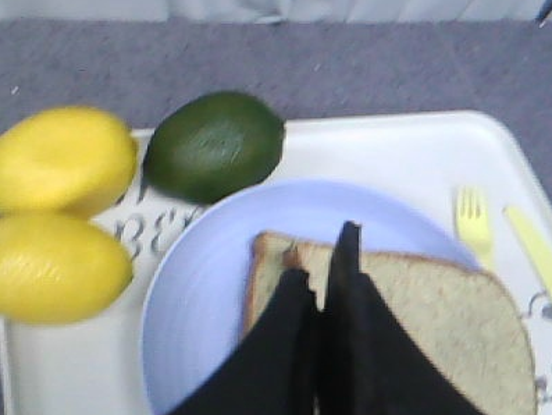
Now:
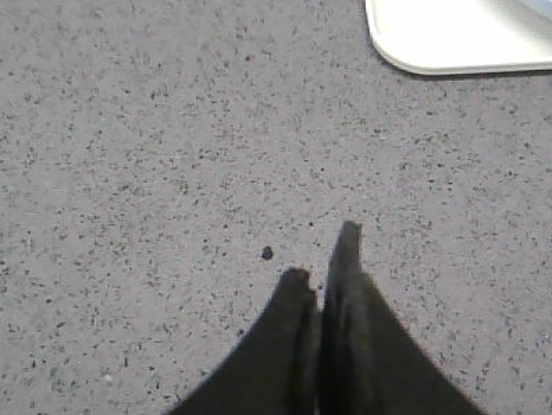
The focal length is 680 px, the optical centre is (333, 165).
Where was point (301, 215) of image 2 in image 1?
out of view
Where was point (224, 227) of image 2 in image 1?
out of view
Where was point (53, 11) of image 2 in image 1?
out of view
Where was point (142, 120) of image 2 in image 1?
out of view
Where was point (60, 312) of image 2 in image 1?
out of view
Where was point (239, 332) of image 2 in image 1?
out of view
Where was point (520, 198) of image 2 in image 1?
out of view
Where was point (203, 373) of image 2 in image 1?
out of view
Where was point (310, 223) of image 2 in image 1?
out of view
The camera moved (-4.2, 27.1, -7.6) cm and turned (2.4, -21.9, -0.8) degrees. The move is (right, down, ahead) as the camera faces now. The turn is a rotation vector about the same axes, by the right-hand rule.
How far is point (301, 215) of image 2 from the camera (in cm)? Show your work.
Match in image 1: out of view, so can't triangulate
Depth ≈ 33.1 cm
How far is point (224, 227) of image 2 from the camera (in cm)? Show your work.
Match in image 1: out of view, so can't triangulate
Depth ≈ 32.7 cm
